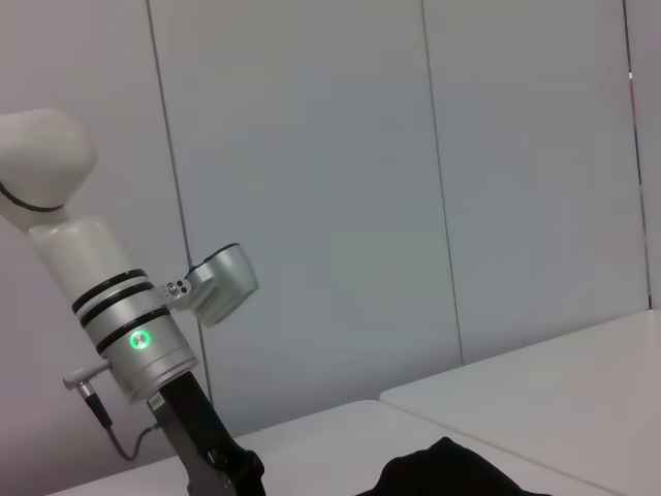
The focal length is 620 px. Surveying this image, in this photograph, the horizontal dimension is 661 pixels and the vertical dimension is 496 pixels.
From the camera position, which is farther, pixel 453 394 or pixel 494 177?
pixel 494 177

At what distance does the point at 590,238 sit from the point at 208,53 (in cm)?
69.1

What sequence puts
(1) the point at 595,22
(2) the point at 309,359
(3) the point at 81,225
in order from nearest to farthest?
(3) the point at 81,225 < (2) the point at 309,359 < (1) the point at 595,22

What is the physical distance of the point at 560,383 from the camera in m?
0.80

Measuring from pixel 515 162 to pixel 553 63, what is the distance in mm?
175

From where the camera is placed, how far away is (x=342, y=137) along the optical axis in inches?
34.58

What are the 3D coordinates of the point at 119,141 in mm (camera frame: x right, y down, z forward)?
(-263, -131, 762)

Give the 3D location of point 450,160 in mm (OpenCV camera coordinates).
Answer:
(173, -135, 951)

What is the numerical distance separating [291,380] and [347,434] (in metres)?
0.17

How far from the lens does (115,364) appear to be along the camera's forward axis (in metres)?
0.46

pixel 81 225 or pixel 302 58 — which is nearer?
pixel 81 225

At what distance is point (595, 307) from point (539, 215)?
20.0 cm

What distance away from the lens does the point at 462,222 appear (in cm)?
96.7

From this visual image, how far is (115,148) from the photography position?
761 millimetres

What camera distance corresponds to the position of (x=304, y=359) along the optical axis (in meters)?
0.87

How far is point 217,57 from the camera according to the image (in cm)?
80.6

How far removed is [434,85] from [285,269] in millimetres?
355

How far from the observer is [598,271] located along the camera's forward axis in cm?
108.1

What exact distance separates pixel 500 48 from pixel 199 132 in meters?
0.49

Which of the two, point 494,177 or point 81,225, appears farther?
point 494,177

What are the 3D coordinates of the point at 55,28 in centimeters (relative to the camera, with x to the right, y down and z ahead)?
(-32.6, -25.6, 73.2)

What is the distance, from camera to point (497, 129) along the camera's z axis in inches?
38.68

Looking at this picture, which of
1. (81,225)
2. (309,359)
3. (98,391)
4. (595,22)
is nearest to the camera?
(81,225)
